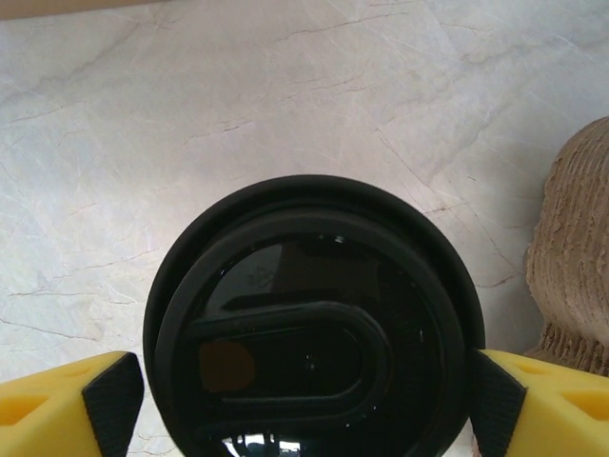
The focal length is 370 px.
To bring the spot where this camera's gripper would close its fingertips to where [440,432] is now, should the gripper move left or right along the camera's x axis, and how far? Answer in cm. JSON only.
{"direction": "right", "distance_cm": 3.3}

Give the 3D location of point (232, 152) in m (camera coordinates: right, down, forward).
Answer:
(-0.037, -0.043, 0.207)

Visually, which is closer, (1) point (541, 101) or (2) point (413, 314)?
(2) point (413, 314)

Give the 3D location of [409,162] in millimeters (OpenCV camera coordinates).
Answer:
(61, -38, 208)

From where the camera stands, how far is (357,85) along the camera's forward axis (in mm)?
205

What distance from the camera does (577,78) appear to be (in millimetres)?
205

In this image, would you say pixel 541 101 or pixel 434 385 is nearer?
pixel 434 385

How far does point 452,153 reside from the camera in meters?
0.21

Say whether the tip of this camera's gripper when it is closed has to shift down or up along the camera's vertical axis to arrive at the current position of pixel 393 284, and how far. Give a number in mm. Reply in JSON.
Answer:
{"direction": "up", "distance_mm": 23}

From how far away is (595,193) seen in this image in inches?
5.42

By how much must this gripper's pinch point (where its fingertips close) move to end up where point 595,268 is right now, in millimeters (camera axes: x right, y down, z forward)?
(105, -22, 40)

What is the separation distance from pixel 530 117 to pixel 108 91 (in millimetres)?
235

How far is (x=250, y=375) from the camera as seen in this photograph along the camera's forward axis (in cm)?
8.9

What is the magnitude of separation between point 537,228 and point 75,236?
0.24 m

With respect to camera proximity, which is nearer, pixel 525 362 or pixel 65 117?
pixel 525 362

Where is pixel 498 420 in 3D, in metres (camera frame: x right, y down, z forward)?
(0.042, 0.041, 0.079)

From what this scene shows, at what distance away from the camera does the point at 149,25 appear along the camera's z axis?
8.01 inches

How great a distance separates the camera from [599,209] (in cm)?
13.3

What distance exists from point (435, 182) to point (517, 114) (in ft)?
0.19

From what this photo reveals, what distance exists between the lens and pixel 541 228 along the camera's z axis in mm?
165

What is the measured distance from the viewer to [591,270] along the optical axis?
0.13 m

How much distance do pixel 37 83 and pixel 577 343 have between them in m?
0.29

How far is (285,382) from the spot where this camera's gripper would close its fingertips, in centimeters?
0.6

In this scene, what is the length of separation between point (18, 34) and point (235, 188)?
14.6 cm

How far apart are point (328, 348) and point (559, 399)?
0.04 meters
